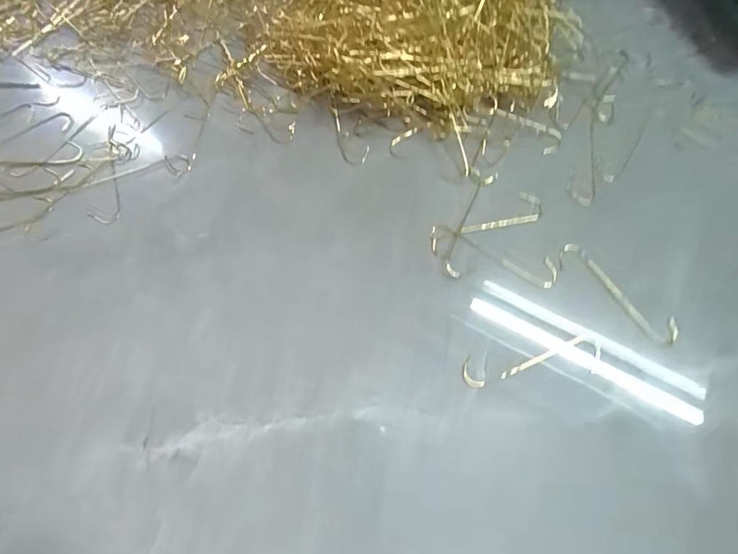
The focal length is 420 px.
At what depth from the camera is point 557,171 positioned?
228mm

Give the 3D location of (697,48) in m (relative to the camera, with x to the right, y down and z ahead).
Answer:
(0.215, -0.149, 0.273)

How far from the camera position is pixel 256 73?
0.797 feet

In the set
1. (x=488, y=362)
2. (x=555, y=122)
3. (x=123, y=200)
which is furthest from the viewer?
(x=555, y=122)

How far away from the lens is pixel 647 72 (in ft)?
0.861

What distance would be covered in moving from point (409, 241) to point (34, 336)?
0.562 ft

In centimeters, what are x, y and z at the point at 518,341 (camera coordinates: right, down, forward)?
(6.8, 2.9, 18.9)

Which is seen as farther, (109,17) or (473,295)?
(109,17)

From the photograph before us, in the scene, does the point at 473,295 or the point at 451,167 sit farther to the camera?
the point at 451,167

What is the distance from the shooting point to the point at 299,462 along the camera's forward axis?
16.8 cm

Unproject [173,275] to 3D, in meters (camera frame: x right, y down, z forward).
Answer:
(-0.091, -0.001, 0.195)

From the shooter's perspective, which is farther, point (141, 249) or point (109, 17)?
point (109, 17)

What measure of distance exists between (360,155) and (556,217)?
108 mm

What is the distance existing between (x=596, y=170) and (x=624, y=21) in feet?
0.431

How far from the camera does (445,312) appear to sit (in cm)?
19.2

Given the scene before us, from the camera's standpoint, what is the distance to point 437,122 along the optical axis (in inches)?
9.17

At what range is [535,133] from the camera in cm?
23.7

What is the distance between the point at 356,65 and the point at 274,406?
0.569 feet

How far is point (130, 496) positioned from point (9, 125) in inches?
8.17

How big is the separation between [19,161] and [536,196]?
0.272 m

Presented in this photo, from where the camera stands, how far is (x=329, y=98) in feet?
0.755

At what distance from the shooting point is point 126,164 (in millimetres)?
218

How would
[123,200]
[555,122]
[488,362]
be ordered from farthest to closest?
[555,122] > [123,200] > [488,362]
